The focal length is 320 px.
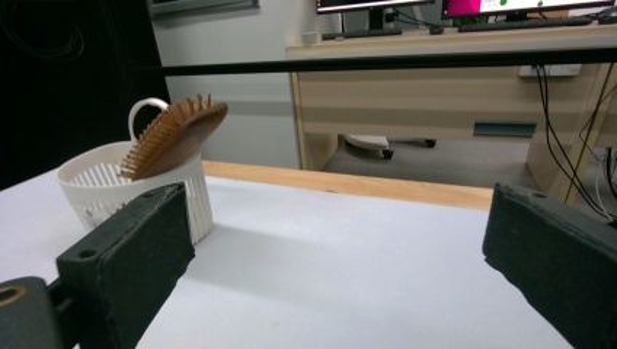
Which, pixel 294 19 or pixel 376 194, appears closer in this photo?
pixel 376 194

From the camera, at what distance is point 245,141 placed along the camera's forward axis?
1.725 m

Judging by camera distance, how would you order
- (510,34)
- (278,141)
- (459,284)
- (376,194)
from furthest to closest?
1. (278,141)
2. (510,34)
3. (376,194)
4. (459,284)

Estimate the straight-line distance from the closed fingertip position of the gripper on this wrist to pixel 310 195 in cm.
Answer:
33.6

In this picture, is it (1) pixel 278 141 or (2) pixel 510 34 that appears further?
(1) pixel 278 141

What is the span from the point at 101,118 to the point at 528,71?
6.006 feet

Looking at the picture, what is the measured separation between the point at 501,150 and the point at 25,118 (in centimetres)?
242.5

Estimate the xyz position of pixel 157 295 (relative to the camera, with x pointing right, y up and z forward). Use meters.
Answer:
(-0.036, -0.029, 0.076)

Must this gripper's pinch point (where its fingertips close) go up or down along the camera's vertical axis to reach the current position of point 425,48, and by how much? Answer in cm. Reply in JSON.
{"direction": "up", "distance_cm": 49.3}

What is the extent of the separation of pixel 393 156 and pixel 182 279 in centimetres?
181.9

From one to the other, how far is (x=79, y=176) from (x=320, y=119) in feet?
4.148

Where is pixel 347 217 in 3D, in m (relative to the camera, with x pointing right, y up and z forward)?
(0.049, -0.053, 0.392)

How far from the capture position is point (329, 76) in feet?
4.717

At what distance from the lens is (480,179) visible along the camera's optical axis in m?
1.659

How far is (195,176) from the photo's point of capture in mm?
344

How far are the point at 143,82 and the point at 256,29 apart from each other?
1.974 ft

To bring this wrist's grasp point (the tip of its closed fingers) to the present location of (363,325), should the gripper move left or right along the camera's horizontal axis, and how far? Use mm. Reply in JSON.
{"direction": "right", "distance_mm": 35}

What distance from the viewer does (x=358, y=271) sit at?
306 millimetres

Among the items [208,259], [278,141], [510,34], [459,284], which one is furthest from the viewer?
[278,141]

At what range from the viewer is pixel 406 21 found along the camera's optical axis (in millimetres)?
1863

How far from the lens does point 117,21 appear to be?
138.3 cm

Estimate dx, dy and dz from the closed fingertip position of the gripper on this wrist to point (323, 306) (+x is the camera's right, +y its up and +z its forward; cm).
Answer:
(0.5, -10.7, 15.9)

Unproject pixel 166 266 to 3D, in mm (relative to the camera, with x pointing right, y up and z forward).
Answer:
(-36, -24, 80)

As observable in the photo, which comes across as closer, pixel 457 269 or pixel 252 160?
pixel 457 269

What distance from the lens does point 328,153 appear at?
6.564ft

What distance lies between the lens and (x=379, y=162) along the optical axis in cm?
193.9

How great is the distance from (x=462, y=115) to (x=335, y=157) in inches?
34.25
